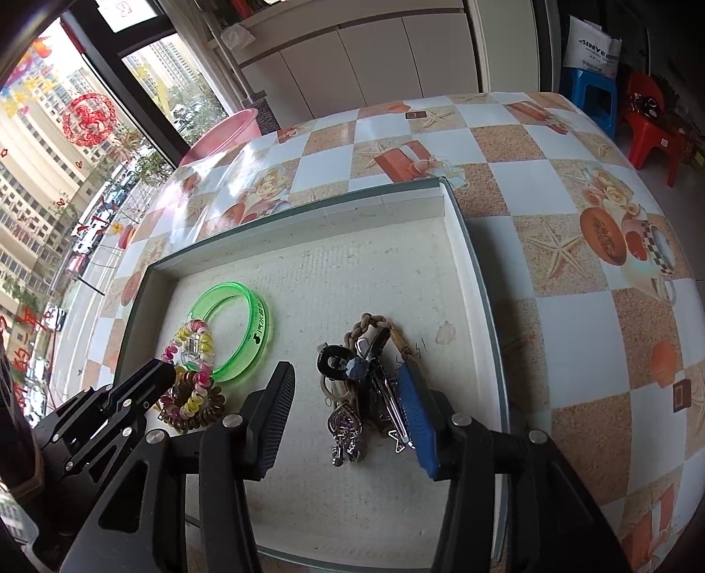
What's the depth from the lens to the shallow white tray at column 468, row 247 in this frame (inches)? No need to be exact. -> 5 inches.
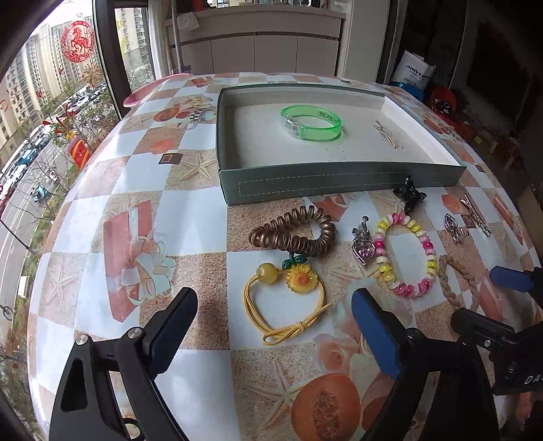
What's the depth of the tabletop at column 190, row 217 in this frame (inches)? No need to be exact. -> 6 inches.
